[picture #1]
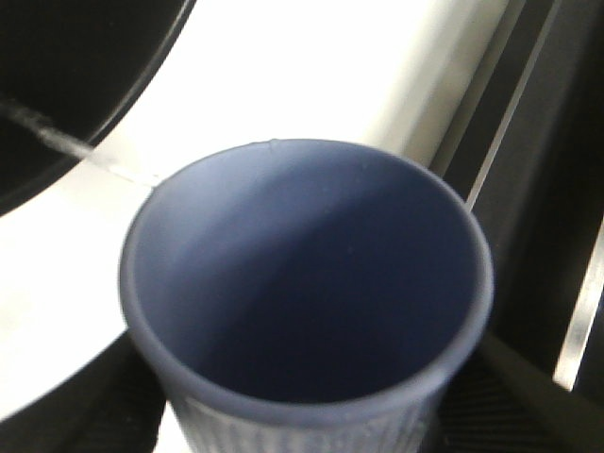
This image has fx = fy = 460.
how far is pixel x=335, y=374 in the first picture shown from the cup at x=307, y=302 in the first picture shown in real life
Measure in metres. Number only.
0.028
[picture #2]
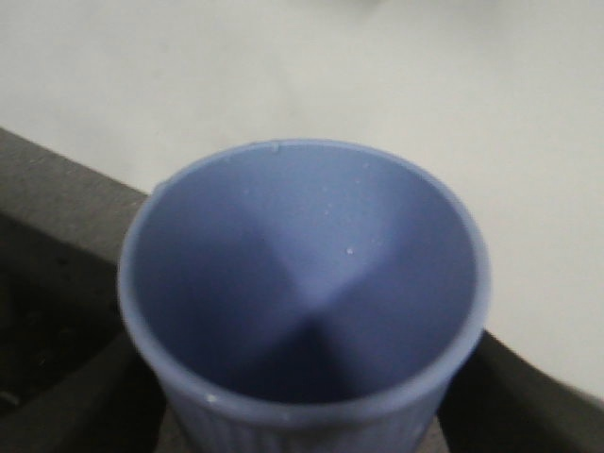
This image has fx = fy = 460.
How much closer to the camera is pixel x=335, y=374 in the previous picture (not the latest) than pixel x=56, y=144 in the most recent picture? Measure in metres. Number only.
0.304
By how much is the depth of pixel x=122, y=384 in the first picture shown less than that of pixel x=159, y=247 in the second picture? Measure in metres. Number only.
0.033
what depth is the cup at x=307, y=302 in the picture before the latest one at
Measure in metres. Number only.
0.157
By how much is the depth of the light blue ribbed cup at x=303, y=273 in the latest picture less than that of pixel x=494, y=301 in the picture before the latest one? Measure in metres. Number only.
0.191
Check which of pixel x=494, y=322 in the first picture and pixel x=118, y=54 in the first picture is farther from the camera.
pixel x=494, y=322 in the first picture
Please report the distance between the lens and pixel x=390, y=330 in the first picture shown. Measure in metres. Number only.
0.141
